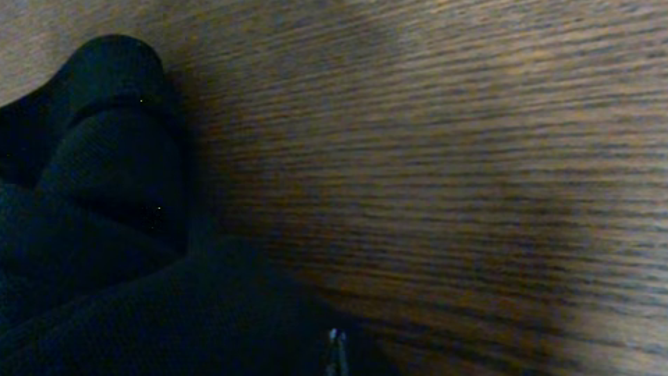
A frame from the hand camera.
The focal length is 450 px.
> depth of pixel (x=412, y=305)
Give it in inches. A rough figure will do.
4 inches
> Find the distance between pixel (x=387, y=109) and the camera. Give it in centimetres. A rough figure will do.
9 centimetres
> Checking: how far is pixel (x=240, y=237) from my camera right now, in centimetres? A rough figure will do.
12 centimetres
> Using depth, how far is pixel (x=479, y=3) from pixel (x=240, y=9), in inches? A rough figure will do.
2 inches
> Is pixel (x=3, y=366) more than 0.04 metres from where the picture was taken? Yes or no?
Yes
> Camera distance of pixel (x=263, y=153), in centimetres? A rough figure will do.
11 centimetres
